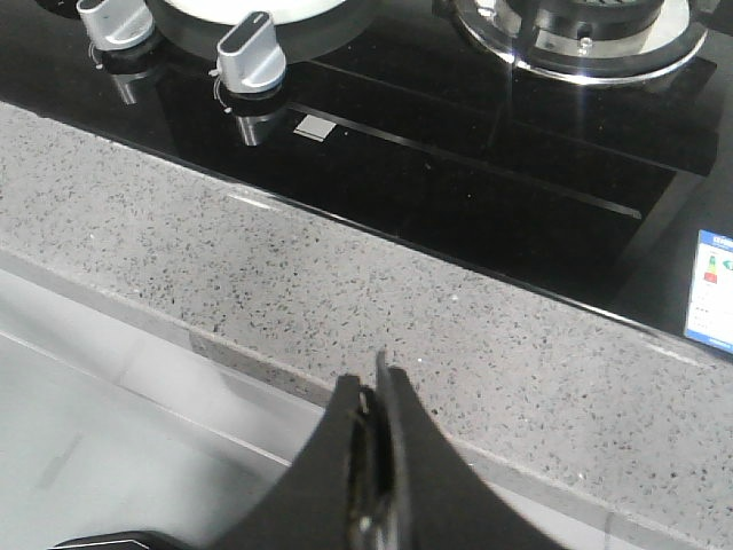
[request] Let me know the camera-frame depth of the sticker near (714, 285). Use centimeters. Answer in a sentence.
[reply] In this image, the depth of the sticker near (714, 285) is roughly 28.2 cm.
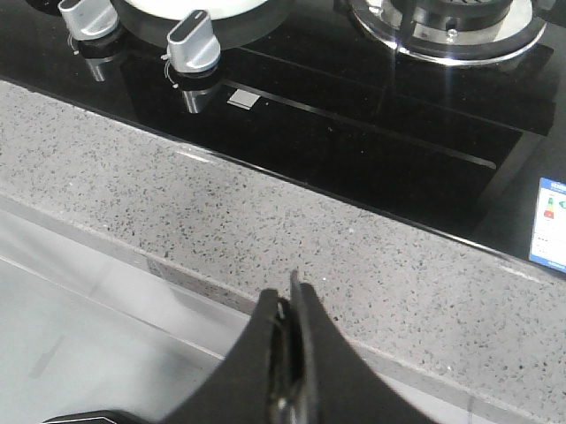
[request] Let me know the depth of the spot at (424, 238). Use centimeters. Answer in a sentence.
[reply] In this image, the depth of the spot at (424, 238) is roughly 27.9 cm.
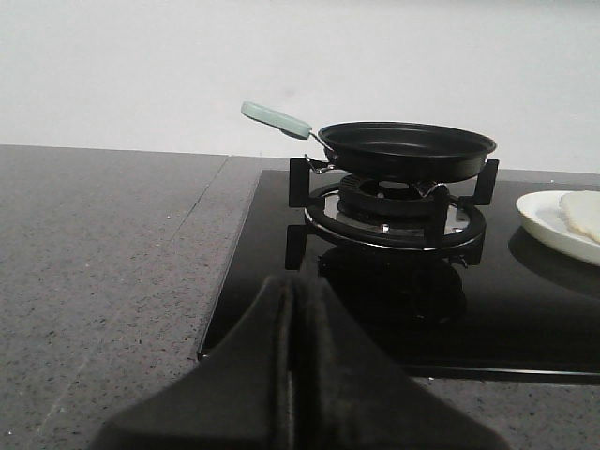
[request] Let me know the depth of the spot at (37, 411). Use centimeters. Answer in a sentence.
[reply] In this image, the depth of the spot at (37, 411) is roughly 21.8 cm.
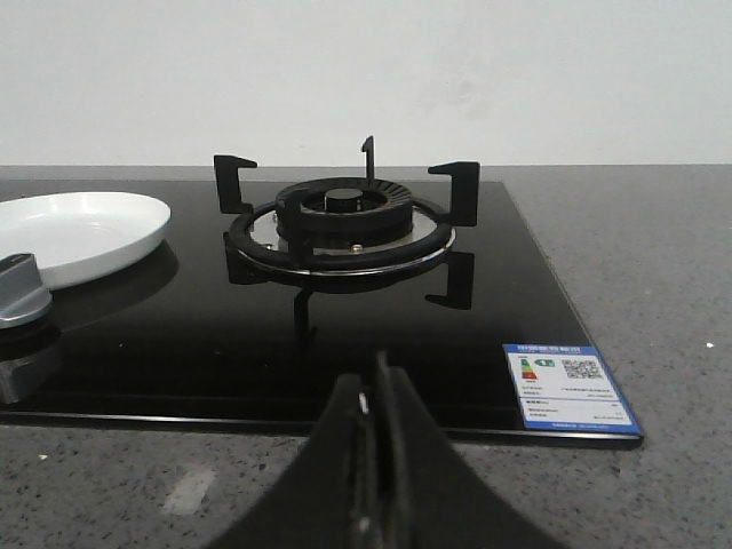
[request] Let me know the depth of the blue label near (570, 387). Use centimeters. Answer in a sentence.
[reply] In this image, the depth of the blue label near (570, 387) is roughly 25.7 cm.
